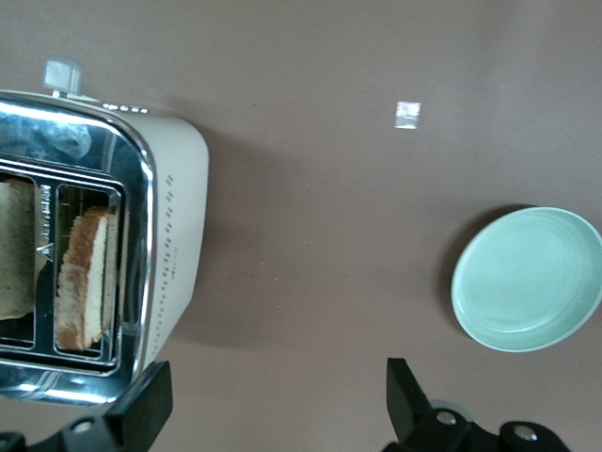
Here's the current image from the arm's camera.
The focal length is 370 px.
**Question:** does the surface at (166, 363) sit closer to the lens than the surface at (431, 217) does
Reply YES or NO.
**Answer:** YES

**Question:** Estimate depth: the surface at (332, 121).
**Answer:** Estimated at 42.3 centimeters.

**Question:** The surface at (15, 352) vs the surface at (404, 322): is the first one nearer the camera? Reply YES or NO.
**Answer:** YES

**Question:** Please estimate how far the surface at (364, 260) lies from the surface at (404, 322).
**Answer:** That's roughly 10.8 centimeters.

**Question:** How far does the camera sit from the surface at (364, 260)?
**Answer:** The surface at (364, 260) sits about 47.0 centimeters away.

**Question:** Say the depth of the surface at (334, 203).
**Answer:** 44.9 centimeters.

